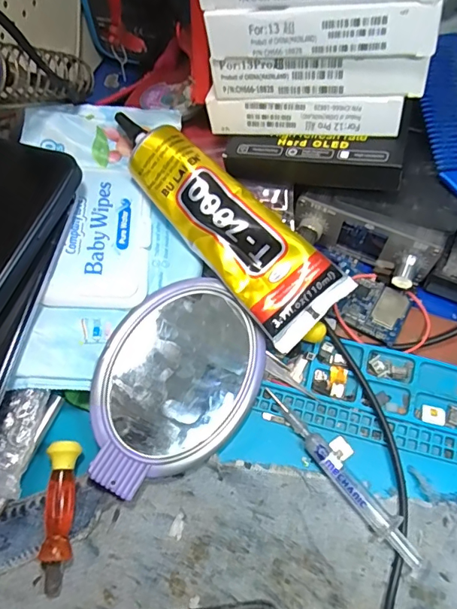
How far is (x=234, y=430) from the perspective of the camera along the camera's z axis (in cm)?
24.9

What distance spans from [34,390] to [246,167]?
0.557 ft

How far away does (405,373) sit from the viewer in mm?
253

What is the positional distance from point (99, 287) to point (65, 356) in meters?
0.041

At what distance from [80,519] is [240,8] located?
0.260 m

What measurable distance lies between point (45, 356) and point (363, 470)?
6.80 inches

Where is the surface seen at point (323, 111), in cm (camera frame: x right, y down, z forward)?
(5.2, -10.6, 25.4)

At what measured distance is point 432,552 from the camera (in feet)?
0.712

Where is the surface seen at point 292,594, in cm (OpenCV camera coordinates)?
(3.0, 13.5, 21.5)

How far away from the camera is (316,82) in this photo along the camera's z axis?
0.242 metres

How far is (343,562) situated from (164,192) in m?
0.212

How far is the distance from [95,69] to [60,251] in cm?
21.4

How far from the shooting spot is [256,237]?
0.255 m

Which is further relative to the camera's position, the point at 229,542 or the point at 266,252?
the point at 266,252

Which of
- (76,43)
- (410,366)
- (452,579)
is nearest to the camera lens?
(452,579)

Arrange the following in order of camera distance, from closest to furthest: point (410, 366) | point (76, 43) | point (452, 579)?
point (452, 579) < point (410, 366) < point (76, 43)

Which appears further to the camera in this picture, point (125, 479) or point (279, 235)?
point (279, 235)

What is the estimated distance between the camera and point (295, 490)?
0.233 metres

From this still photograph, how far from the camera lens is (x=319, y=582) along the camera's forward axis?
0.217 m

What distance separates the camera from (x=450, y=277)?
0.271 meters

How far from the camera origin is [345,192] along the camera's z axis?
27.4 centimetres

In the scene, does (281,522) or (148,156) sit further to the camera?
(148,156)

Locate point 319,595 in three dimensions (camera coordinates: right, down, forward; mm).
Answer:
(42, 135, 215)
